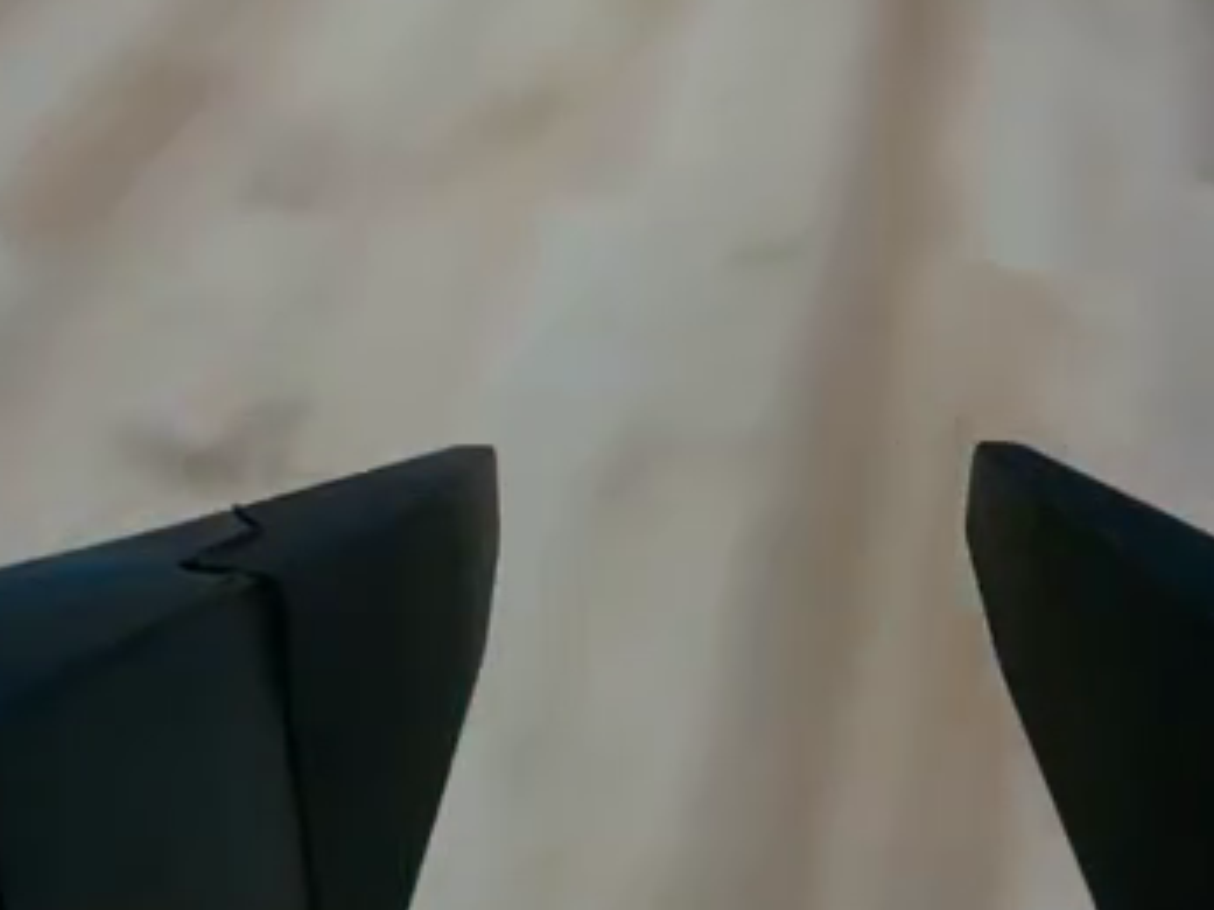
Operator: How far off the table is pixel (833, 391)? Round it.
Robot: 0 cm
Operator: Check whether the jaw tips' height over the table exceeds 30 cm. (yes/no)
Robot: no
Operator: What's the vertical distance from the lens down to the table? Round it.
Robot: 29 cm
